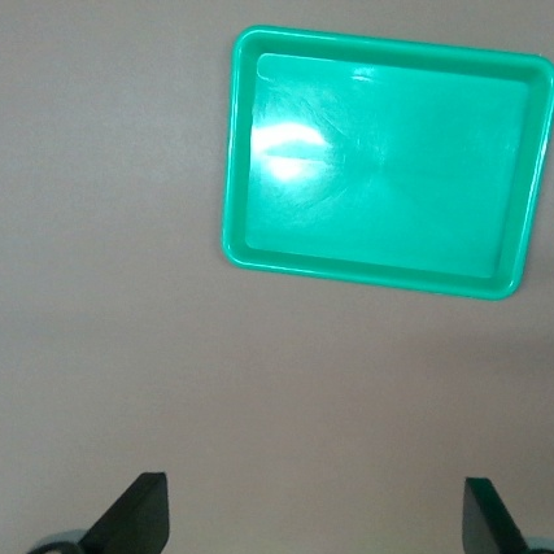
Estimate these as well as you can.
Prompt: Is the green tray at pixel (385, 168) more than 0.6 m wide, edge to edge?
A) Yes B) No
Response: B

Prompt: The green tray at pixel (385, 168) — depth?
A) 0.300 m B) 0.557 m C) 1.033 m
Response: B

